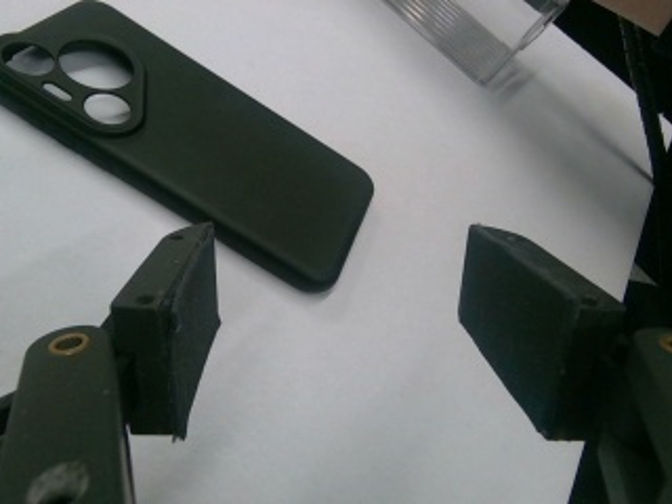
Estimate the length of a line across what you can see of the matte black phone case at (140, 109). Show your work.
Actual size ≈ 16.1 cm
Edge pixels: (19, 32), (349, 244)
Apparent size = √((349 − 19)² + (244 − 32)²) = 392 px
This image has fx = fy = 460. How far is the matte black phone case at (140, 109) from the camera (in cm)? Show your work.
Depth = focal length × actual size / apparent size = 460 × 16.1 / 392 = 18.9 cm
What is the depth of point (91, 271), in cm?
15.7
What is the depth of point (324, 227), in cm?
19.8
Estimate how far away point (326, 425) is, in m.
0.163
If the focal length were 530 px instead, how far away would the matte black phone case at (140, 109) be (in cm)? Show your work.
Depth = focal length × actual size / apparent size = 530 × 16.1 / 392 = 21.8 cm
